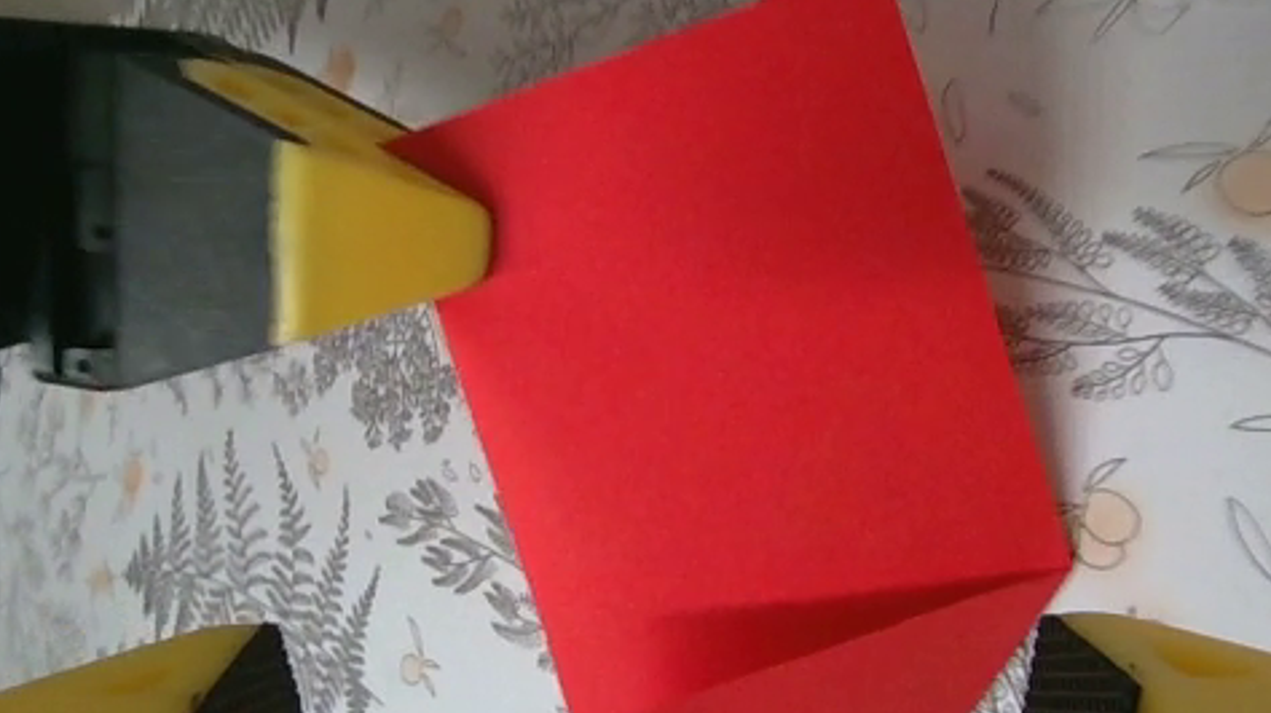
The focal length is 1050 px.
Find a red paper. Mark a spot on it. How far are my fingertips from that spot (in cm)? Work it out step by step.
Where the fingertips would meet: at (664, 668), depth ≈ 9.3 cm
Red paper: at (770, 478), depth ≈ 18.2 cm
Ahead = object depth - fingertip depth = 18.2 - 9.3 = 8.9 cm
Right of the fingertips ≈ 2.0 cm
Down from the fingertips ≈ 0.1 cm
Distance = sqrt(ahead^2 + right^2 + down^2) = sqrt(8.9^2 + 2.0^2 + 0.1^2) = 9.1 cm
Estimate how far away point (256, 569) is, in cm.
33.9
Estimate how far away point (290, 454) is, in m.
0.335
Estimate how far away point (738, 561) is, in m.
0.184
